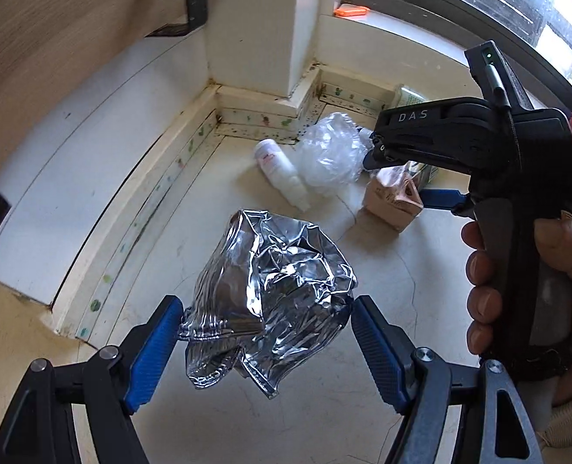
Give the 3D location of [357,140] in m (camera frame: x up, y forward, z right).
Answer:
(0.077, 0.212, 0.061)

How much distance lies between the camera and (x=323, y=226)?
0.745 ft

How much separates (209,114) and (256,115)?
0.050m

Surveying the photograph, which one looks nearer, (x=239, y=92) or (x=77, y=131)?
(x=77, y=131)

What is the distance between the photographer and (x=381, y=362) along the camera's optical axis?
78mm

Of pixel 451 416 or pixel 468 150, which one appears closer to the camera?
pixel 468 150

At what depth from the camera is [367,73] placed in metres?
0.285

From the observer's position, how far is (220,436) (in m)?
0.142

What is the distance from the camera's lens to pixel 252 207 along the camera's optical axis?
229 mm

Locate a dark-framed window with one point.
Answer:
(478, 2)

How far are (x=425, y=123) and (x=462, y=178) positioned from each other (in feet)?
0.706

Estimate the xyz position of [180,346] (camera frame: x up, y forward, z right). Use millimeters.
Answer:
(-83, 169, -74)

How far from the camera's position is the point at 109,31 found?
0.258 feet

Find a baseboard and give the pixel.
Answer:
[161,180]

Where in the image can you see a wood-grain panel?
(48, 24)

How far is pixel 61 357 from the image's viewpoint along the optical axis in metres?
0.145

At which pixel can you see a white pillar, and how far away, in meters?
(261, 11), 0.169 meters

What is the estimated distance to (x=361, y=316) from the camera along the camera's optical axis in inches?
3.96

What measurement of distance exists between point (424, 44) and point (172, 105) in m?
0.291

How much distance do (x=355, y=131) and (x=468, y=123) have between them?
120mm

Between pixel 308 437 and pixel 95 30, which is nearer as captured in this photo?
pixel 95 30
